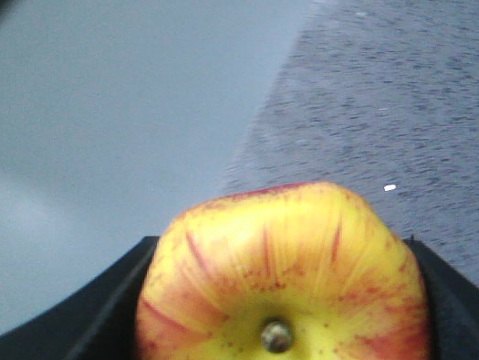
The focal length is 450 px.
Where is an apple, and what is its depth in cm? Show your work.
Position in the image: (280, 289)
Edge pixels: (143, 286), (423, 286)
Size in pixels = 423 − 143 = 280 px
True size ≈ 5.8 cm
Distance from the camera = focal length × true size / size in pixels = 450 × 5.8 / 280 = 9.3 cm
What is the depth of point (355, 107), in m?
0.26
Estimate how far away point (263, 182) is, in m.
0.25
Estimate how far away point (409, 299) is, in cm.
9.2
